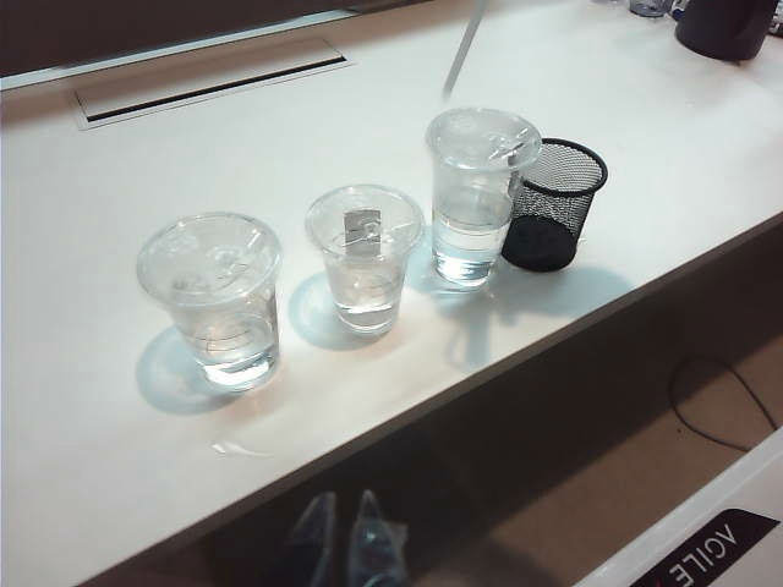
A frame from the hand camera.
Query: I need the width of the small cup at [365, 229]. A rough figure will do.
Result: My estimate is 0.08 meters.
